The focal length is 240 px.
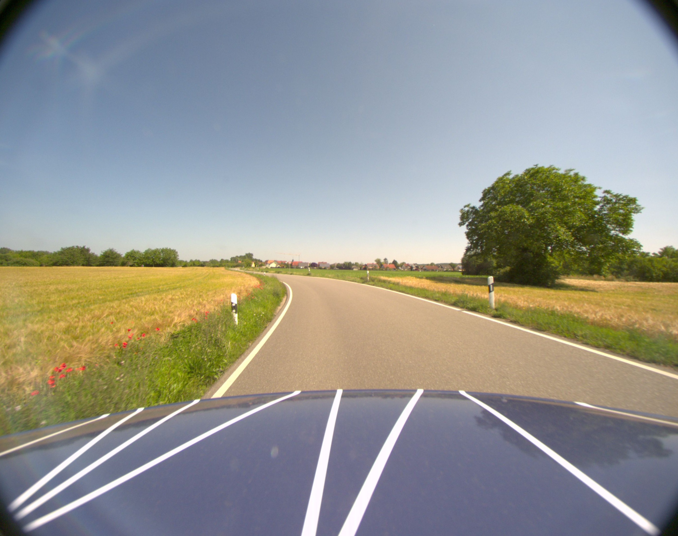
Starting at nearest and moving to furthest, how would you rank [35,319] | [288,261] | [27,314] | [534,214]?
[35,319] < [27,314] < [534,214] < [288,261]

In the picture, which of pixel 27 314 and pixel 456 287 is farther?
pixel 456 287

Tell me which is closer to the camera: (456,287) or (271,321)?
(271,321)

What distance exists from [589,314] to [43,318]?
20.3m

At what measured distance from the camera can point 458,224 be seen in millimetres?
36625

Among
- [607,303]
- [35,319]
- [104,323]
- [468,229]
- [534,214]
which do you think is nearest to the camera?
[104,323]

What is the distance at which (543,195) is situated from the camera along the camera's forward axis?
26514 mm

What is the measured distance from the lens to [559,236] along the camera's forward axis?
95.1ft

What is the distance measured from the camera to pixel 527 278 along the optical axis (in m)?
29.5

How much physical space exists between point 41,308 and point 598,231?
4207cm

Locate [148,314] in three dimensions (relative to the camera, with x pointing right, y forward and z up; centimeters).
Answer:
(-700, 869, -159)

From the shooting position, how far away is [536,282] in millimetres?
29256

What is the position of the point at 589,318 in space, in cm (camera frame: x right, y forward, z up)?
(901, 862, -172)

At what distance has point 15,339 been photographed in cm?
567

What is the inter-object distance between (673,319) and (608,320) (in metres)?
3.70

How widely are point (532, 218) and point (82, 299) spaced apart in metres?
35.8

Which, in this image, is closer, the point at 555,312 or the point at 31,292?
the point at 555,312

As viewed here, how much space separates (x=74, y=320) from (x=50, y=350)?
3186 mm

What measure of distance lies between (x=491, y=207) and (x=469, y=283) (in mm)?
10538

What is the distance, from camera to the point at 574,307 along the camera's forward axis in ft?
35.6

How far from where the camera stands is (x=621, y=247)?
76.3ft

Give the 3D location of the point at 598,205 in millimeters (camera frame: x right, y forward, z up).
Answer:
(27564, 25465, 6950)

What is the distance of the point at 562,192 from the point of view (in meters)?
25.5
